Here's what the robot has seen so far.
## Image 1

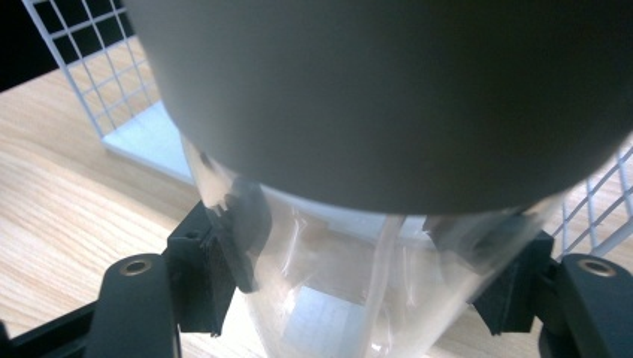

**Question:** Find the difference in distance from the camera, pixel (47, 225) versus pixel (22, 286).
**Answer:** 3.6 centimetres

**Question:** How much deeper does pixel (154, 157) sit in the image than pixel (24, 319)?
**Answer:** 9.3 centimetres

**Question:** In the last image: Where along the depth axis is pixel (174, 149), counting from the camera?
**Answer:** 32.2 centimetres

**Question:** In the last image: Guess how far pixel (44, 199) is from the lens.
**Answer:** 29.1 centimetres

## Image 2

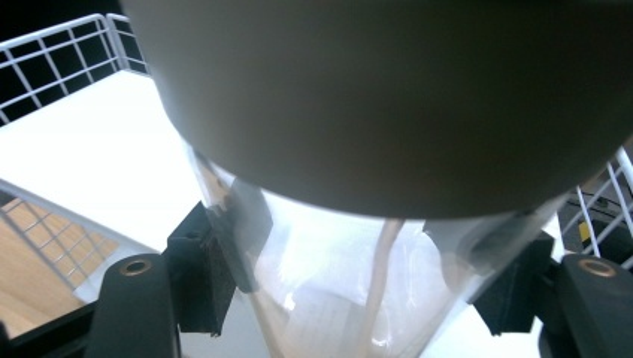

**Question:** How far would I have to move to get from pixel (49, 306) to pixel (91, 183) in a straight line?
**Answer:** 24.8 centimetres

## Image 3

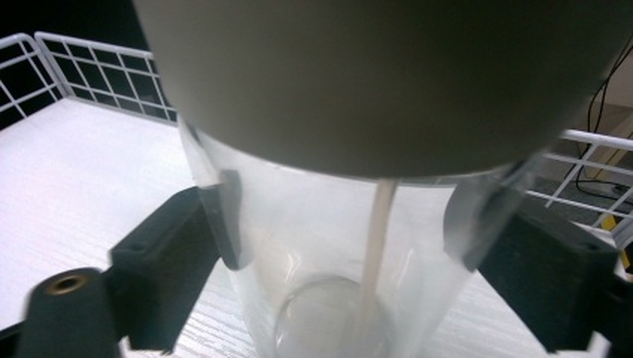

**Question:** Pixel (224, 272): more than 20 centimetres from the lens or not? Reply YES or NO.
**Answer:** NO

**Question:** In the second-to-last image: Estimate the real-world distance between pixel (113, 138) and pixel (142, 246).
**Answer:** 10.6 centimetres

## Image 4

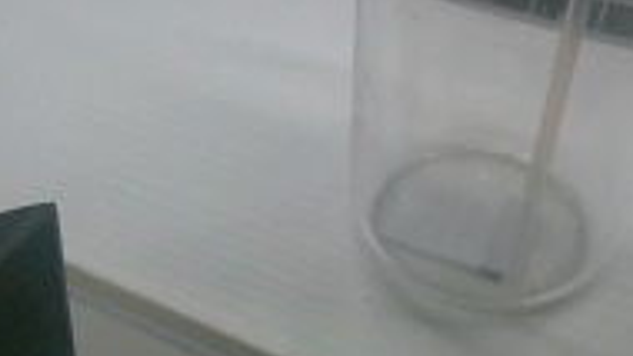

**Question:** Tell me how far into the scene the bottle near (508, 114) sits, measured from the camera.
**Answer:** 11.7 centimetres

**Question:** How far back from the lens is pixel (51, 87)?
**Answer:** 19.9 centimetres

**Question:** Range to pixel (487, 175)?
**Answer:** 12.5 centimetres

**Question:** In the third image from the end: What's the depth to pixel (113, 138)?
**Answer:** 23.4 centimetres

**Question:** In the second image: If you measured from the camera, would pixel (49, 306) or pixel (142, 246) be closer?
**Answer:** pixel (142, 246)

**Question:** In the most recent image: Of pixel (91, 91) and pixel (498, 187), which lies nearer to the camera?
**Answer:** pixel (498, 187)

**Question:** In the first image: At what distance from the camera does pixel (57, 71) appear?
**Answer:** 44.2 centimetres

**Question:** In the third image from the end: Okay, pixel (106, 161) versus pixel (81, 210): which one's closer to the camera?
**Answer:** pixel (81, 210)

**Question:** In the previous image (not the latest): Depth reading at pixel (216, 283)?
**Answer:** 14.2 centimetres

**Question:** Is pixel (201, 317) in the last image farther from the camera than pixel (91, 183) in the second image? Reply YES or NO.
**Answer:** NO

